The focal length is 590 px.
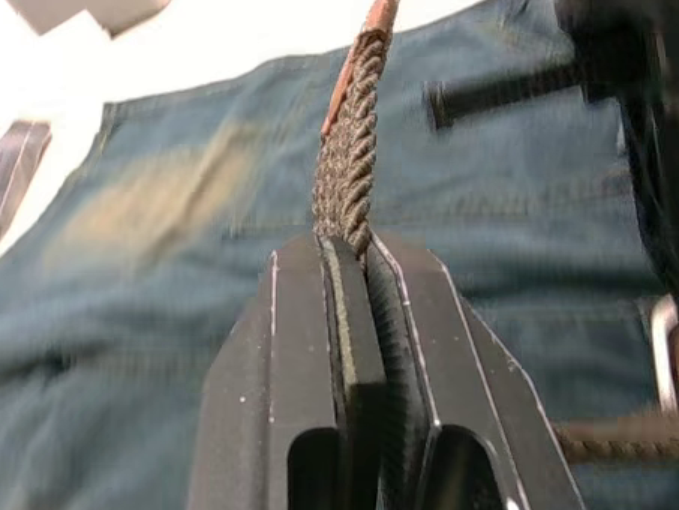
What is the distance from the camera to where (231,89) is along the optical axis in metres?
0.449

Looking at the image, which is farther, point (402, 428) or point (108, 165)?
point (108, 165)

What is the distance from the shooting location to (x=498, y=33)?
335 mm

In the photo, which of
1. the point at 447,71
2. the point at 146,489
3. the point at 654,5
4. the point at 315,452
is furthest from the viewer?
the point at 447,71

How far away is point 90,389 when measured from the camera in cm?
28.3

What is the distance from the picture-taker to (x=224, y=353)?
0.067 meters

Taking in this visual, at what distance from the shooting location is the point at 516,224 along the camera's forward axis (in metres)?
0.241

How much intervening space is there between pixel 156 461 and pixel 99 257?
175mm

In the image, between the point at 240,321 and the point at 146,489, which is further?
the point at 146,489

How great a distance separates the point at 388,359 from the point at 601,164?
0.194m

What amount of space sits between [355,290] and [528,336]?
14.6 centimetres

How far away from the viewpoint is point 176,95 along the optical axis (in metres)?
0.487

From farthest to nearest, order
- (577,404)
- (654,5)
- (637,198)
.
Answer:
(577,404)
(637,198)
(654,5)

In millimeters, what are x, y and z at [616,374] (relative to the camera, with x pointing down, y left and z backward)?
(35, -81, -178)

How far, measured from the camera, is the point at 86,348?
29.4 centimetres

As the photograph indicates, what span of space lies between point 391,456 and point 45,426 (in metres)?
0.268

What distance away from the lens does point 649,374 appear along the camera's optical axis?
17.2 cm

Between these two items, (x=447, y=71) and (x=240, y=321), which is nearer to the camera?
(x=240, y=321)

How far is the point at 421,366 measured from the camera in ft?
0.210

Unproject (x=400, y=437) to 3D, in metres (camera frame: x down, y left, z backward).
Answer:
(0.020, -0.007, -0.065)

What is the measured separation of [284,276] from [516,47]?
287 millimetres

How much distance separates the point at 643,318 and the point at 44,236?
41.0 cm

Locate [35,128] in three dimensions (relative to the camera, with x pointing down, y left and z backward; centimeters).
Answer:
(-12.8, 30.7, -57.1)
